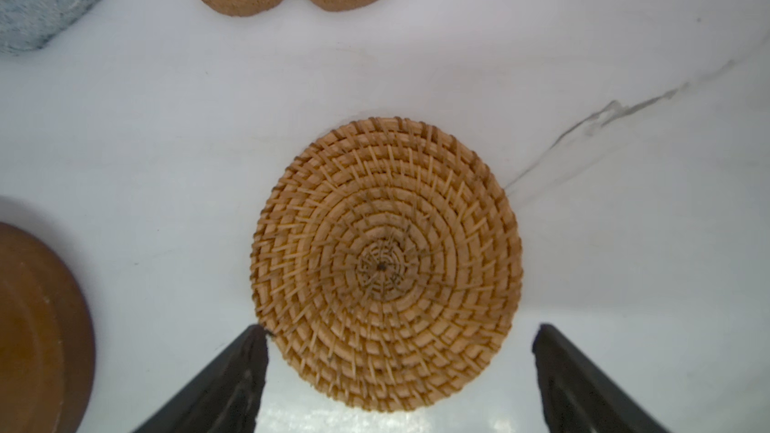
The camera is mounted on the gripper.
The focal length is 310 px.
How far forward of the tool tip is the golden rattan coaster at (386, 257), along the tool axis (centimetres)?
3.0 centimetres from the fingertips.
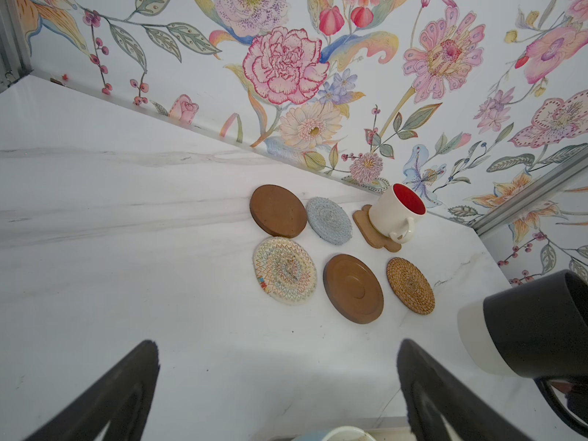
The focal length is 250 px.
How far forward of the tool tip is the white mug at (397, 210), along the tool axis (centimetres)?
36.3 centimetres from the fingertips.
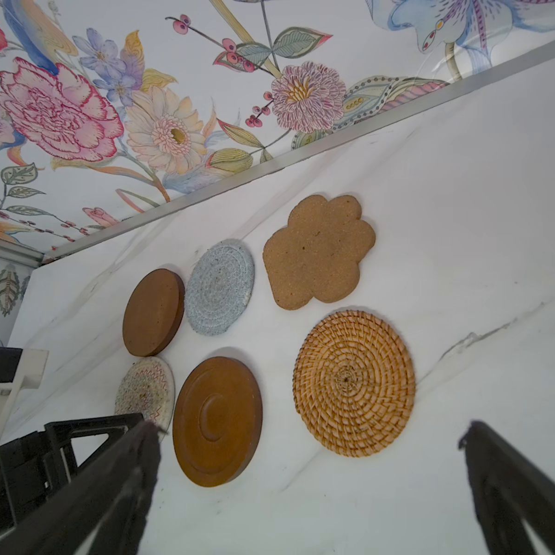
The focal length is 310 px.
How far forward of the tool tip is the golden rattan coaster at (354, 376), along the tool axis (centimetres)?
12.9 centimetres from the fingertips.
